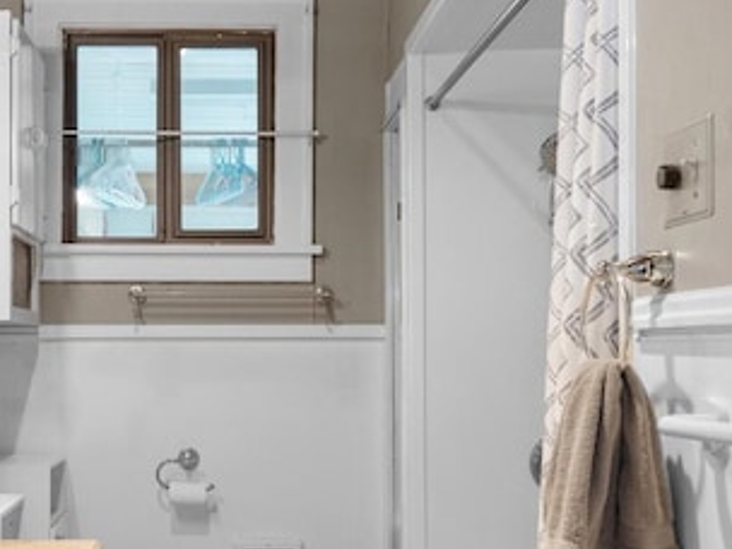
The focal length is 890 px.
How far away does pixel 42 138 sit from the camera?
2.73 metres

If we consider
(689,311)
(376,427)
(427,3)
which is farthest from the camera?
(376,427)

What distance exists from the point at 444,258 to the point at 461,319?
184 millimetres

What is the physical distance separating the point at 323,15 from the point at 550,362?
1.94 m

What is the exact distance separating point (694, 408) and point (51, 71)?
2480 millimetres

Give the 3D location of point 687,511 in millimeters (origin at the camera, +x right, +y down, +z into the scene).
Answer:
(388, 293, 1147)

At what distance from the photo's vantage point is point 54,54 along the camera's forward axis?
295 cm

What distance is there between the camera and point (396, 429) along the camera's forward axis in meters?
2.89

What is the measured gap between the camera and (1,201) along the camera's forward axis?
93.0 inches

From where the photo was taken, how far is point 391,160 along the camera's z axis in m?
3.08

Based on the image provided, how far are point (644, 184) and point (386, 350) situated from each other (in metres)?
1.83

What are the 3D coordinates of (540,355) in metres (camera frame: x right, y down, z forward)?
(0.50, 0.24, 2.72)

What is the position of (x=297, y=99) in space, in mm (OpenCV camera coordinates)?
(-244, -599, 3102)

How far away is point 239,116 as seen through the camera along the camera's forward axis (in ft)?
10.2

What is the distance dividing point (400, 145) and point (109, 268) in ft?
3.40

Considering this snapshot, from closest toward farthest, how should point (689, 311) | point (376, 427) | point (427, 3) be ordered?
point (689, 311) < point (427, 3) < point (376, 427)

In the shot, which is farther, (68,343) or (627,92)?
(68,343)

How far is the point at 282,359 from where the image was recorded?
9.84 ft

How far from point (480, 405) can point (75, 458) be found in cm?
133

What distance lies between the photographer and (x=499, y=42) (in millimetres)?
2687

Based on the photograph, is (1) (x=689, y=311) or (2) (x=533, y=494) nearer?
(1) (x=689, y=311)

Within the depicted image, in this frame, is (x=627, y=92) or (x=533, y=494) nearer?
(x=627, y=92)

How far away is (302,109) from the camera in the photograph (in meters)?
3.10
